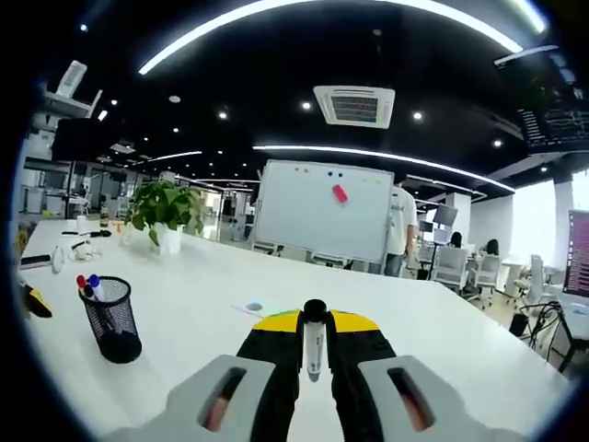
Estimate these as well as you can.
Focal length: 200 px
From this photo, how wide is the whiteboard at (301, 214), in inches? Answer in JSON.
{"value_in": 23.6}

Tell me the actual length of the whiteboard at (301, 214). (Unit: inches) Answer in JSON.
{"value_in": 35.6}

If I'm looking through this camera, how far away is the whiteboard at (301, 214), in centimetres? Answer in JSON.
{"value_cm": 130.8}

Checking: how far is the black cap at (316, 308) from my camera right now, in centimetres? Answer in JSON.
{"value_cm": 11.3}

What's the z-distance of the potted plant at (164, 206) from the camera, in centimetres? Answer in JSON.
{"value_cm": 55.4}

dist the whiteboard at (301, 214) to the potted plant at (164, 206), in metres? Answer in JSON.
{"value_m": 0.888}

